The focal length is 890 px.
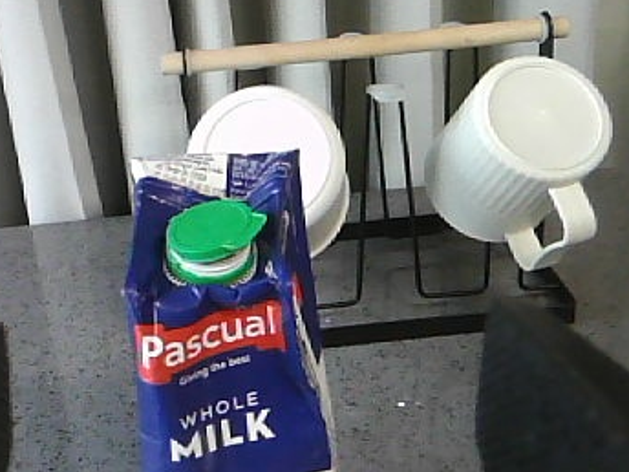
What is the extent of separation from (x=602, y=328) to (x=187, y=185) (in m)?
0.334

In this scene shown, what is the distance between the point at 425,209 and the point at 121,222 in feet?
0.775

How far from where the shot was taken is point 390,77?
0.666 meters

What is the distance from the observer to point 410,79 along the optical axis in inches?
26.16

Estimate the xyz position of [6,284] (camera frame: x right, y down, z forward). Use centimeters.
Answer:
(-21.8, 3.4, 63.4)

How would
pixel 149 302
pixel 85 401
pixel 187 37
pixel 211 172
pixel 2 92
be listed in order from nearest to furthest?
1. pixel 149 302
2. pixel 211 172
3. pixel 85 401
4. pixel 187 37
5. pixel 2 92

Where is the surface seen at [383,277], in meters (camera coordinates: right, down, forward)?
(0.046, 0.027, 0.612)

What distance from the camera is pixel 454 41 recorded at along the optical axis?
1.730 feet

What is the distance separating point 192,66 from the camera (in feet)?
1.703

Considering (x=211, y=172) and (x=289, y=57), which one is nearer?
(x=211, y=172)

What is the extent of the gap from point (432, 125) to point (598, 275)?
160mm

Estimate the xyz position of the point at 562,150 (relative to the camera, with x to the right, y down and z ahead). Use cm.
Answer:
(12.9, -4.5, 47.4)

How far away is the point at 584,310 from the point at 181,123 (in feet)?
1.022

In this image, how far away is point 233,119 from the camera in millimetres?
474

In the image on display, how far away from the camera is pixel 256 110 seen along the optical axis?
473 mm

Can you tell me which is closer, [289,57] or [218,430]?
[218,430]

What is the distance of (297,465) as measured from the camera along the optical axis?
0.315 meters

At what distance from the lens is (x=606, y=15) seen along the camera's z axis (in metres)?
0.709

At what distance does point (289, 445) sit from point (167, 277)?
0.071 m

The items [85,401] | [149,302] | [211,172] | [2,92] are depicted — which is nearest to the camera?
[149,302]

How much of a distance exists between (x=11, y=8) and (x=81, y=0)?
53 mm

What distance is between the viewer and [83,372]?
1.782ft

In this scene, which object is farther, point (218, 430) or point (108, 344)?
point (108, 344)
